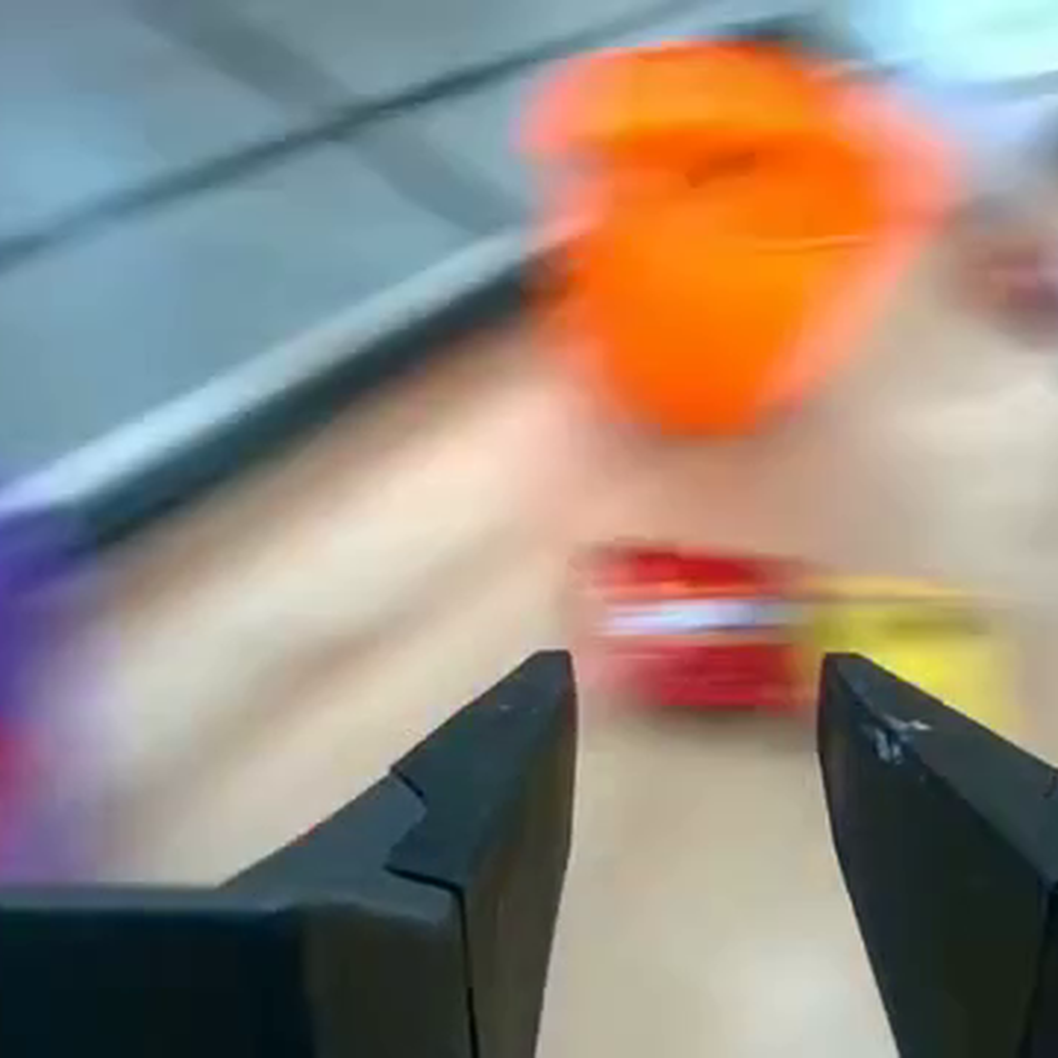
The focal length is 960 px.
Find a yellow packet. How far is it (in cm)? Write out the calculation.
Position in the image: (918, 627)
Edges: (812, 586), (1007, 676)
Size in the image = √((1007 − 812)² + (676 − 586)²) = 215 px
True size ≈ 8.3 cm
Depth = focal length × true size ÷ size in the image = 960 × 8.3 ÷ 215 = 37.1 cm
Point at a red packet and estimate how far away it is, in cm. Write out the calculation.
Position in the image: (695, 621)
Edges: (590, 623), (799, 629)
Size in the image = √((799 − 590)² + (629 − 623)²) = 209 px
True size ≈ 7.7 cm
Depth = focal length × true size ÷ size in the image = 960 × 7.7 ÷ 209 = 35.4 cm
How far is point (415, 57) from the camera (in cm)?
231.8
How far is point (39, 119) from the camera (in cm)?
190.0
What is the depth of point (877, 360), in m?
0.48
